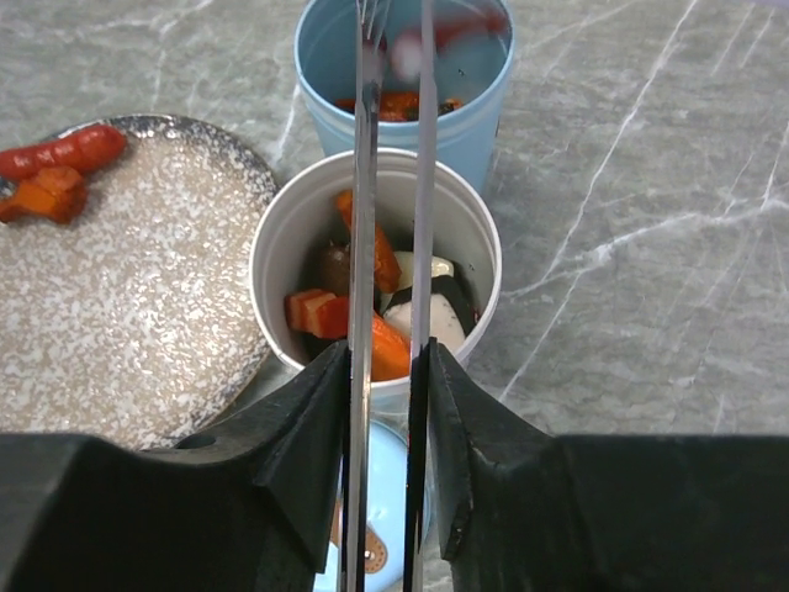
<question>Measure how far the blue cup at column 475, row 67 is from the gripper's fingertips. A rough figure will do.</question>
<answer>8 in.</answer>
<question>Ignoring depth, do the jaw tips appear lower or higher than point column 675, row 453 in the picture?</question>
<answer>Higher.</answer>
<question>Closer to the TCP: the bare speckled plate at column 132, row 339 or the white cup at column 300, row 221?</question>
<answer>The white cup.</answer>
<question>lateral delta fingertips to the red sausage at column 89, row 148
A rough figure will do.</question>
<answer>9 in left.</answer>
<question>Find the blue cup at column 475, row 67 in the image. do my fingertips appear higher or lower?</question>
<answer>Lower.</answer>
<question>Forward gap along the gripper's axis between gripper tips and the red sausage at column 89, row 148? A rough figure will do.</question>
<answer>9 in.</answer>
